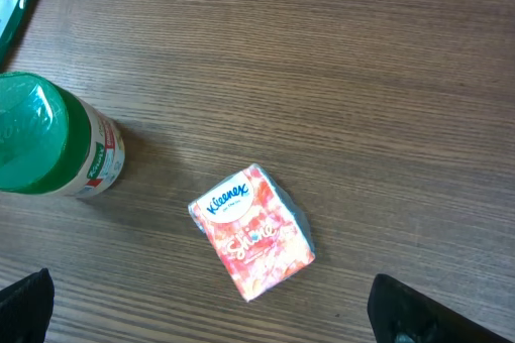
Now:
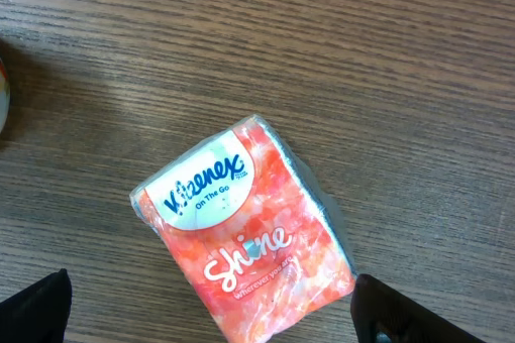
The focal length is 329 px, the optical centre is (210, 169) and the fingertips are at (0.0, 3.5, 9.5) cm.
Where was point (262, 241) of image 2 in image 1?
[259, 231]
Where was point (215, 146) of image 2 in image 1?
[233, 179]
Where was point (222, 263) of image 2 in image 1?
[237, 243]
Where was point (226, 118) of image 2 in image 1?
[242, 167]
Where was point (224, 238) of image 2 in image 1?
[238, 229]
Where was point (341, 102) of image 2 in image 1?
[309, 157]
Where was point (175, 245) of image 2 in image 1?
[211, 232]
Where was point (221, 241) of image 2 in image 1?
[236, 230]
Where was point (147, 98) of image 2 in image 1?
[198, 156]
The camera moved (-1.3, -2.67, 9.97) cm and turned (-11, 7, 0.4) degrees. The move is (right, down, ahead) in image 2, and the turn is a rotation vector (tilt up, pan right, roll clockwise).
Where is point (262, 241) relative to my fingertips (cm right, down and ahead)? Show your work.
In image 1: (259, 231)
Lens distortion: small
Without the rotation = (259, 231) rotated by (11, -7, -0.4) degrees = (218, 167)
Parallax in y = 167 - 241 = -74 px
Pixels from centre = 167 - 169 = -2 px
Depth = (focal length * move down - pixels from centre * move ahead) / parallax = (329 * (-2.67) - (-2) * 9.97) / (-74) = (-878.43 - (-19.94)) / (-74) = -858.49 / (-74) = 11.6 cm
Right of the camera = (x - centre x) * depth / focal length = (262 - 210) * 11.6 / 329 = 1.8 cm
Down from the camera = (y - centre y) * depth / focal length = (241 - 169) * 11.6 / 329 = 2.5 cm
Offset = (right, down, depth) - fingertips = (1.8, 2.5, 11.6) - (0.0, 3.5, 9.5) = (1.8, -1.0, 2.1) cm
Between the fingers? no
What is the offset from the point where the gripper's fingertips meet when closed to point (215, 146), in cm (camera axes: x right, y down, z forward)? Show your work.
In image 1: (233, 179)
Lens distortion: small
Without the rotation = (233, 179) rotated by (11, -7, -0.4) degrees = (193, 115)
Parallax in y = 115 - 146 = -31 px
Pixels from centre = 115 - 169 = -54 px
Depth = (focal length * move down - pixels from centre * move ahead) / parallax = (329 * (-2.67) - (-54) * 9.97) / (-31) = (-878.43 - (-538.38)) / (-31) = -340.05 / (-31) = 11.0 cm
Right of the camera = (x - centre x) * depth / focal length = (215 - 210) * 11.0 / 329 = 0.2 cm
Down from the camera = (y - centre y) * depth / focal length = (146 - 169) * 11.0 / 329 = -0.8 cm
Offset = (right, down, depth) - fingertips = (0.2, -0.8, 11.0) - (0.0, 3.5, 9.5) = (0.2, -4.3, 1.5) cm
Between the fingers? no
